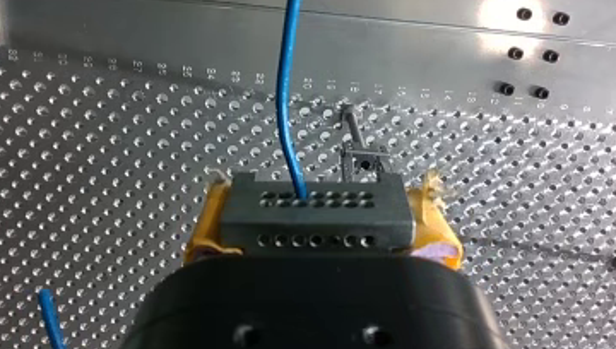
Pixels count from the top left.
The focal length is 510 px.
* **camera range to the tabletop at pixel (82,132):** 44.3 centimeters
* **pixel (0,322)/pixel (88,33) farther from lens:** pixel (0,322)
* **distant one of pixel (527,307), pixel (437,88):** pixel (527,307)
